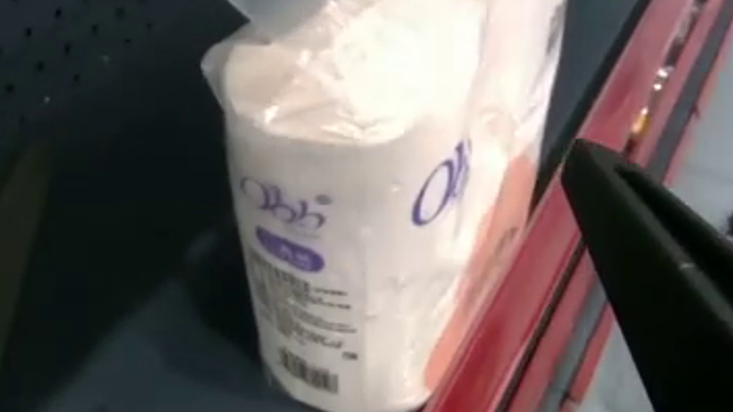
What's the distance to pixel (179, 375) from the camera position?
I'd estimate 29.7 cm.

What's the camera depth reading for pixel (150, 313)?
It's 32.1 cm away.

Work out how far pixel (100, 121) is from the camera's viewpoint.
I'd say 41.7 cm.

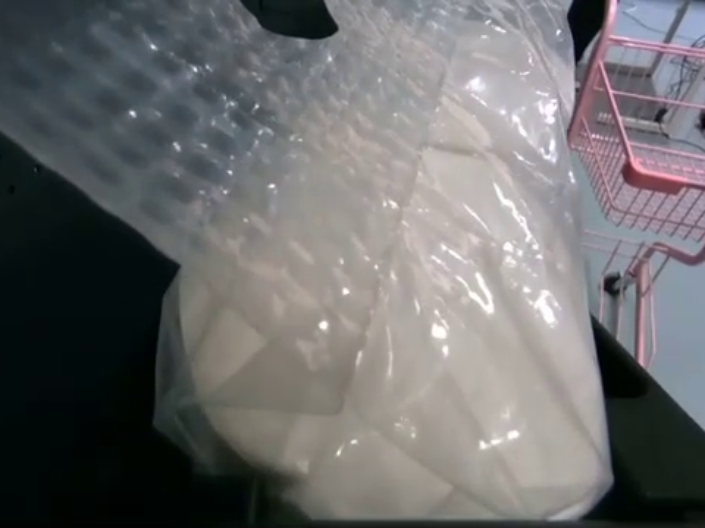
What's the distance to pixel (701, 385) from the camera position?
I'd estimate 131.3 cm.

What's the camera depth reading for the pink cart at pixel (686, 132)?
It's 201.0 cm away.

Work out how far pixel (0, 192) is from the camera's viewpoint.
I'd say 29.2 cm.

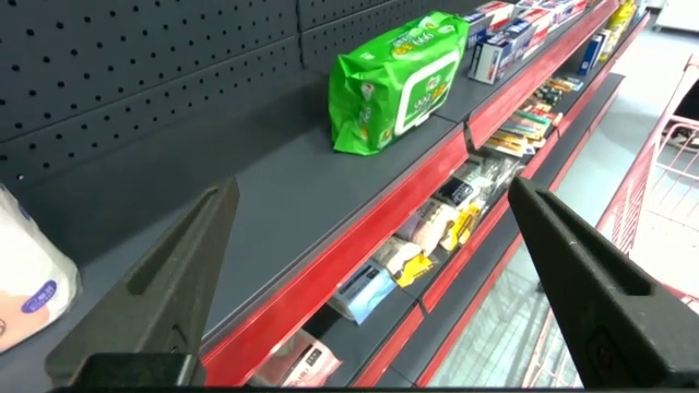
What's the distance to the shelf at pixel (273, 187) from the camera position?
I'd estimate 37.3 cm.

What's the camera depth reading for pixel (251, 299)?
It's 27.5 cm away.

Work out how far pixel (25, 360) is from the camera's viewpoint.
I'd say 25.6 cm.

